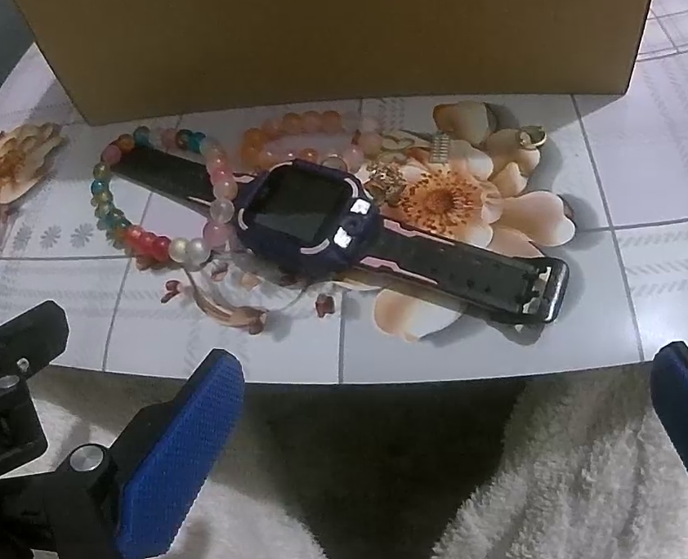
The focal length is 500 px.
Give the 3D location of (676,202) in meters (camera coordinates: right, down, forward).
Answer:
(0.128, -0.027, 0.163)

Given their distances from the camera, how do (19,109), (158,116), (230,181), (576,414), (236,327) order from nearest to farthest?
1. (576,414)
2. (236,327)
3. (230,181)
4. (158,116)
5. (19,109)

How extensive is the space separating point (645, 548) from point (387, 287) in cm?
13.6

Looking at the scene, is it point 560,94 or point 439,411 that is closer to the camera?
point 439,411

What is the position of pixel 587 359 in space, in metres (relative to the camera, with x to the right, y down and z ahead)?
(0.077, 0.028, 0.147)

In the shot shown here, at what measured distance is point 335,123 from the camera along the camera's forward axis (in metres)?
0.218

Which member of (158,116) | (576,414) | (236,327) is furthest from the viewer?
(158,116)

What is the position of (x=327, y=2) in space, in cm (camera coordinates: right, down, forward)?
(-1.0, -10.8, 17.8)

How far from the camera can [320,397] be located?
0.598 ft

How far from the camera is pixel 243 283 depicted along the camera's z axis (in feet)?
0.626

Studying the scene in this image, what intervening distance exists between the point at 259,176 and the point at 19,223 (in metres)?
0.160

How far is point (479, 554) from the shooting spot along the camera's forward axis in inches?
6.81

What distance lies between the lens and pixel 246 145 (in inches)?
8.76

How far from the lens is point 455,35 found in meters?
0.184

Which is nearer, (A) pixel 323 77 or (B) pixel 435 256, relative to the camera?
(B) pixel 435 256

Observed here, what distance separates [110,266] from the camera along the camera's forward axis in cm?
21.1

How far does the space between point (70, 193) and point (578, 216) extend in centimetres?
24.9

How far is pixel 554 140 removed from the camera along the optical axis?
7.56 inches

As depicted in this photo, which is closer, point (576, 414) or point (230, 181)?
point (576, 414)

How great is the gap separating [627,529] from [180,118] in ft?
0.912

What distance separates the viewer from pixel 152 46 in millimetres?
208

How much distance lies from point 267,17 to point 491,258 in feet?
0.437

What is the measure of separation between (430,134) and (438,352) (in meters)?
0.098
